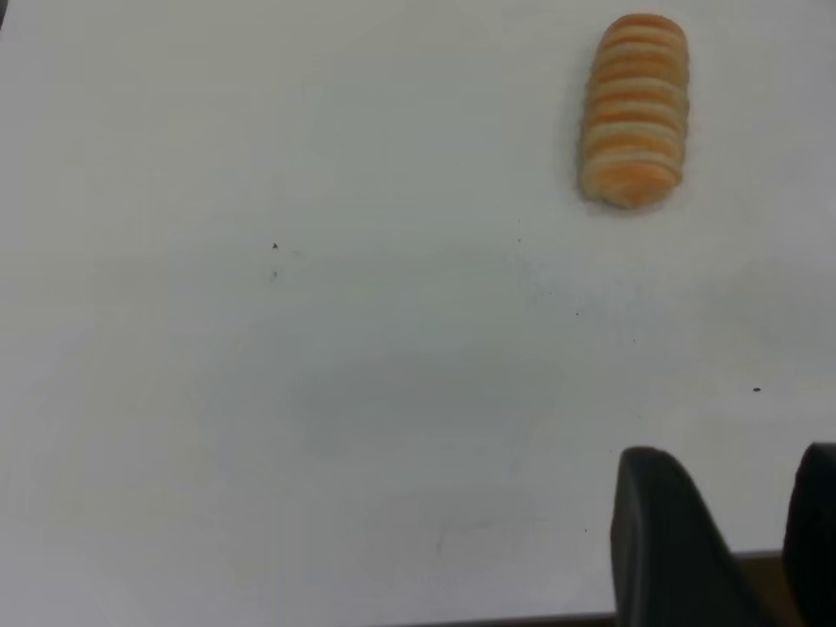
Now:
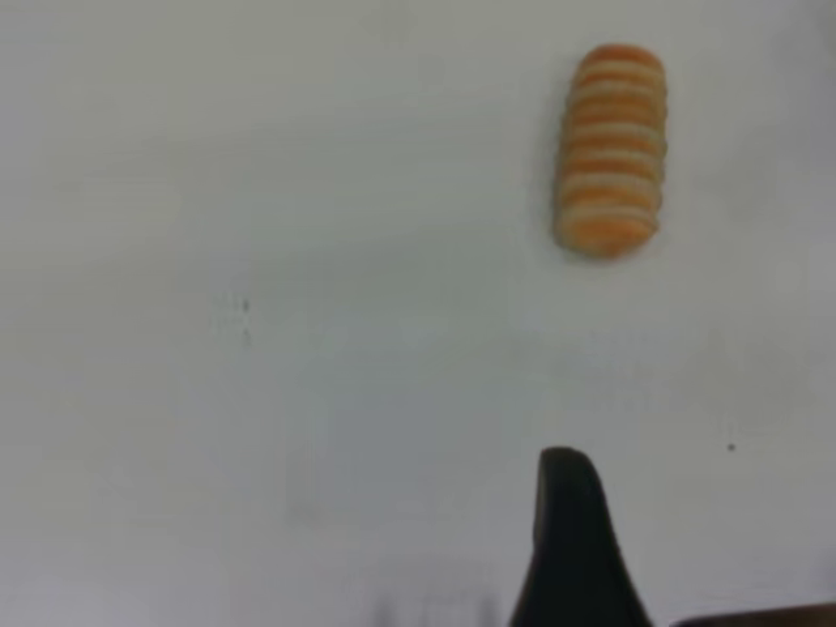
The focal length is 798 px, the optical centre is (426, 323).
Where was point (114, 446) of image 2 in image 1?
[137, 374]
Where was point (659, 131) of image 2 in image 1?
[682, 90]
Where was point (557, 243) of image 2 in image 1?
[581, 197]
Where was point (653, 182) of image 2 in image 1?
[678, 133]
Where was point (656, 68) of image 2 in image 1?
[678, 35]
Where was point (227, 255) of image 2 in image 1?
[257, 203]
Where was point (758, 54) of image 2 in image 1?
[777, 33]
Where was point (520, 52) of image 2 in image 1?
[546, 29]
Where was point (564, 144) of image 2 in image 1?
[589, 102]
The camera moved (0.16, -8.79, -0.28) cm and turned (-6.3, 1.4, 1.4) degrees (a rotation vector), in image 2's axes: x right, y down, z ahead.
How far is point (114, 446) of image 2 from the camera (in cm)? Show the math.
In image 1: (137, 374)
Lens distortion: small
Without the rotation = (137, 374) rotated by (6.3, -1.4, -1.4) degrees = (115, 294)
Parallax in y = 294 - 446 = -152 px
Pixels from centre = 294 - 323 = -29 px
Depth = (focal length * move down - pixels from centre * move ahead) / parallax = (798 * (-8.79) - (-29) * (-0.28)) / (-152) = (-7014.42 - 8.12) / (-152) = -7022.54 / (-152) = 46.2 cm
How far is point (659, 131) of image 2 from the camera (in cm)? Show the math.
In image 1: (682, 90)
Lens distortion: small
Without the rotation = (682, 90) rotated by (6.3, -1.4, -1.4) degrees = (663, -13)
Parallax in y = -13 - 131 = -144 px
Pixels from centre = -13 - 323 = -336 px
Depth = (focal length * move down - pixels from centre * move ahead) / parallax = (798 * (-8.79) - (-336) * (-0.28)) / (-144) = (-7014.42 - 94.08) / (-144) = -7108.5 / (-144) = 49.4 cm
